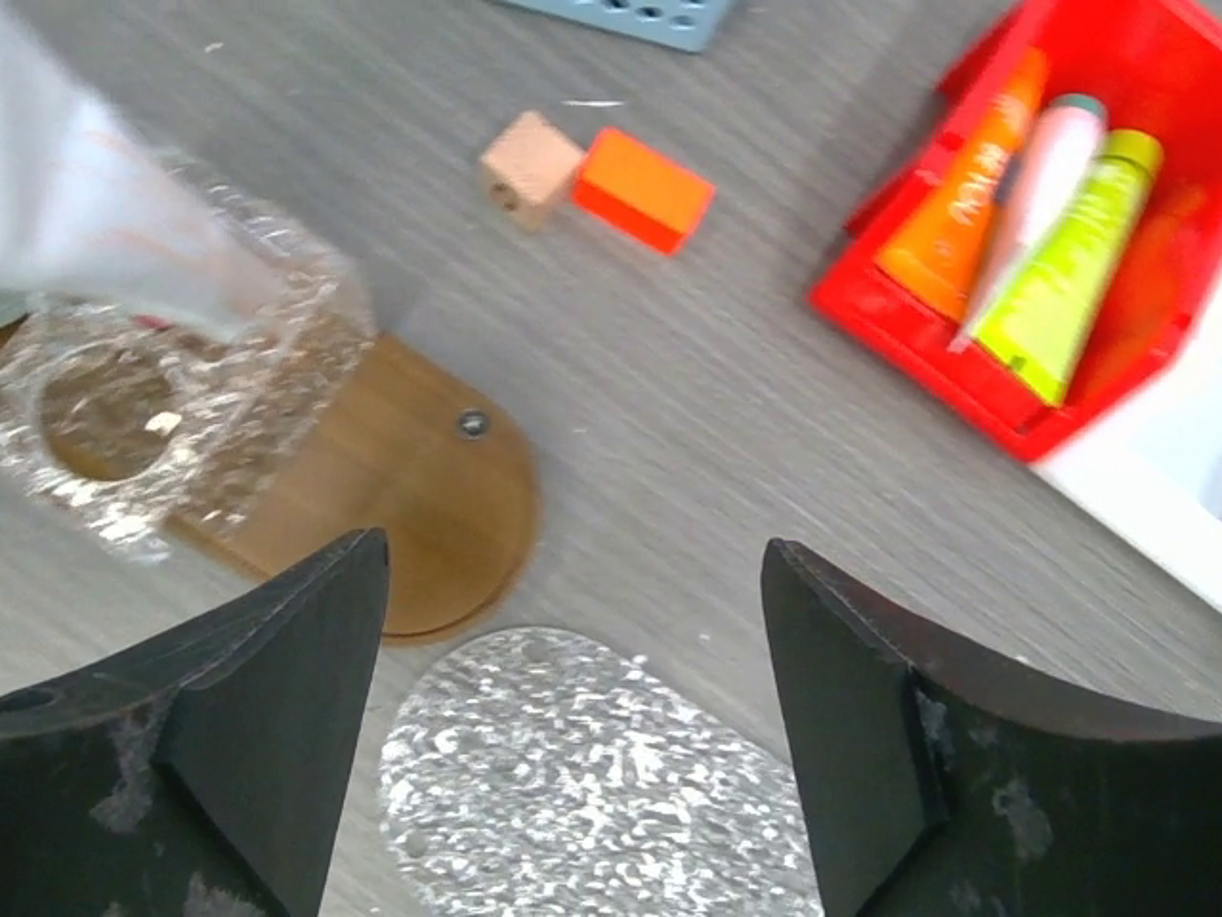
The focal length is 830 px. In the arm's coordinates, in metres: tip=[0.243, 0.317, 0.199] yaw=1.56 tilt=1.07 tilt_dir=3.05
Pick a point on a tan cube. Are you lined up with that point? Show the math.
Tan cube: at (529, 161)
Spot straight below the gripper: (513, 584)
Gap right in the image ≈ 0.003 m
Gap up in the image ≈ 0.163 m
Image right, in the arm's axes = (cos(yaw), sin(yaw)) = (cos(1.56), sin(1.56)) = (0.011, 1.000)
Image up, in the arm's axes = (-sin(yaw), cos(yaw)) = (-1.000, 0.011)
Move = gap right × image right + gap up × image up = 0.003 × (0.011, 1.000) + 0.163 × (-1.000, 0.011) = (-0.163, 0.005) m
Target = tip + move = (0.243, 0.317) + (-0.163, 0.005) = (0.080, 0.322) m
Length of the move = √((-0.163)² + 0.005²) = 0.163 m
Lined up (within 0.02 m)? 0.163 ≥ 0.02, so no
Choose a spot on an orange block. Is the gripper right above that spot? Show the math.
Orange block: at (638, 188)
Spot straight below the gripper: (513, 584)
Gap right in the image ≈ 0.048 m
Gap up in the image ≈ 0.159 m
Image right, in the arm's axes = (cos(yaw), sin(yaw)) = (cos(1.56), sin(1.56)) = (0.011, 1.000)
Image up, in the arm's axes = (-sin(yaw), cos(yaw)) = (-1.000, 0.011)
Move = gap right × image right + gap up × image up = 0.048 × (0.011, 1.000) + 0.159 × (-1.000, 0.011) = (-0.158, 0.050) m
Target = tip + move = (0.243, 0.317) + (-0.158, 0.050) = (0.085, 0.367) m
Length of the move = √((-0.158)² + 0.050²) = 0.166 m
Lined up (within 0.02 m)? 0.166 ≥ 0.02, so no
